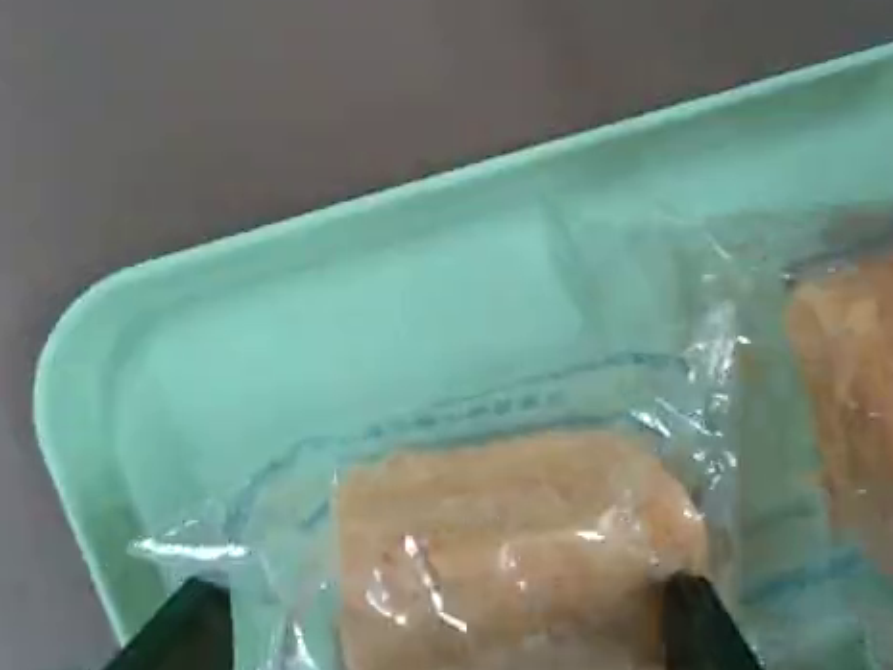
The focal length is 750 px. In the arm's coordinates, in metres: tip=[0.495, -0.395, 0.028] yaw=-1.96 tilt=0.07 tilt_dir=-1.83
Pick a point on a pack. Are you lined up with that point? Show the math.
Pack: pixel (509, 538)
Spot straight below the gripper: (453, 588)
Error right in the image ≈ 0.010 m
Error up in the image ≈ 0.017 m
Image right, in the arm's axes = (cos(yaw), sin(yaw)) = (cos(-1.96), sin(-1.96)) = (-0.379, -0.925)
Image up, in the arm's axes = (-sin(yaw), cos(yaw)) = (0.925, -0.379)
Move = error right × image right + error up × image up = 0.010 × (-0.379, -0.925) + 0.017 × (0.925, -0.379) = (0.012, -0.016) m
Goal = tip + move = (0.495, -0.395) + (0.012, -0.016) = (0.507, -0.411) m
Length of the move = √(0.012² + (-0.016)²) = 0.02000 m
Lined up (within 0.02 m)? 0.02000 ≥ 0.02, so no
